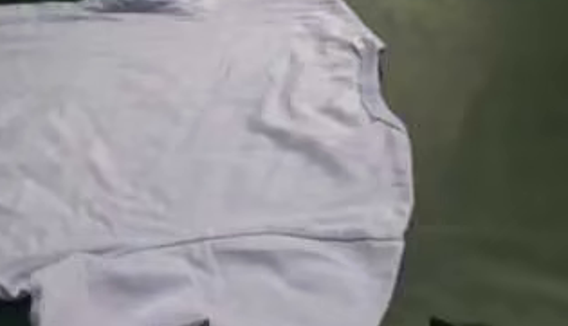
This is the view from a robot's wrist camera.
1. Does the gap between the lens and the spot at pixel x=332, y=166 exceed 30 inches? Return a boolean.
False
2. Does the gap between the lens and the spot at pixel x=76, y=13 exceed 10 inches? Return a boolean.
True
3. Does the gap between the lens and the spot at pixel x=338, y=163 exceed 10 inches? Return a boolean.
True
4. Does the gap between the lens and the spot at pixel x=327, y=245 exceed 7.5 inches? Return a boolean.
True
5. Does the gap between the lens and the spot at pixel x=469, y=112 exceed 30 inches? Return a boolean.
False
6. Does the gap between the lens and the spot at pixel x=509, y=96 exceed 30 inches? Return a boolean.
False
